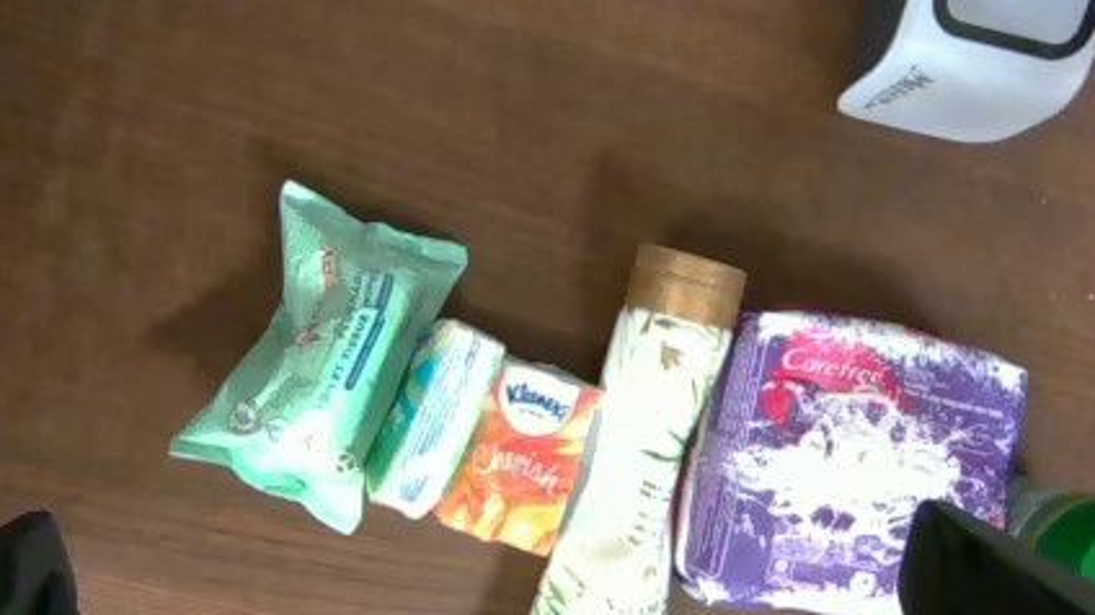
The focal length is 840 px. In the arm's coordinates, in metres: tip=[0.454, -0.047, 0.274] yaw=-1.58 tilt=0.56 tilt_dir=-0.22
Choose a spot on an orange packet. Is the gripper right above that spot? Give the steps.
Orange packet: at (517, 476)
Where the gripper would land: (411, 398)
Offset right in the picture ~ 0.044 m
Offset up in the picture ~ -0.033 m
Picture right, in the arm's axes = (cos(yaw), sin(yaw)) = (cos(-1.58), sin(-1.58)) = (-0.009, -1.000)
Picture up, in the arm's axes = (-sin(yaw), cos(yaw)) = (1.000, -0.009)
Move = offset right * picture right + offset up * picture up = 0.044 * (-0.009, -1.000) + (-0.033) * (1.000, -0.009) = (-0.033, -0.044) m
New position = tip + move = (0.454, -0.047) + (-0.033, -0.044) = (0.421, -0.091) m
Length of the move = sqrt((-0.033)**2 + (-0.044)**2) = 0.055 m
Lined up (within 0.02 m)? 0.055 >= 0.02, so no
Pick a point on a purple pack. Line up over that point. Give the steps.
Purple pack: at (861, 422)
Where the gripper would land: (411, 398)
Offset right in the picture ~ 0.178 m
Offset up in the picture ~ -0.008 m
Picture right, in the arm's axes = (cos(yaw), sin(yaw)) = (cos(-1.58), sin(-1.58)) = (-0.009, -1.000)
Picture up, in the arm's axes = (-sin(yaw), cos(yaw)) = (1.000, -0.009)
Move = offset right * picture right + offset up * picture up = 0.178 * (-0.009, -1.000) + (-0.008) * (1.000, -0.009) = (-0.010, -0.178) m
New position = tip + move = (0.454, -0.047) + (-0.010, -0.178) = (0.444, -0.225) m
Length of the move = sqrt((-0.010)**2 + (-0.178)**2) = 0.178 m
Lined up before moving (within 0.02 m)? 0.178 >= 0.02, so no
